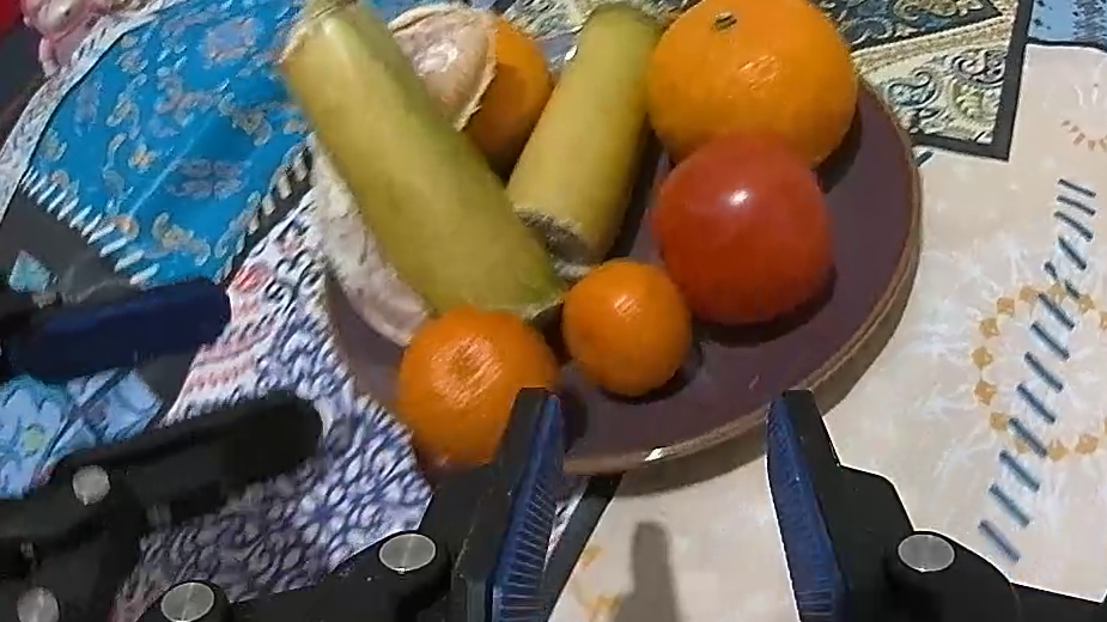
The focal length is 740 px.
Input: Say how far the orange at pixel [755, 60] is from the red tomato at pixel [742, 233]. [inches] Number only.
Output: 2.3
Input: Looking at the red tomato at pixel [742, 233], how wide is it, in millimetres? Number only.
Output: 44
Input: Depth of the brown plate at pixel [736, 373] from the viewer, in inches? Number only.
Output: 7.5
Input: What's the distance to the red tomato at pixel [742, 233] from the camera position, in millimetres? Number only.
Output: 180
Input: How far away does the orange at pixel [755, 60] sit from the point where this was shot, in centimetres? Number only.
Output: 20.9
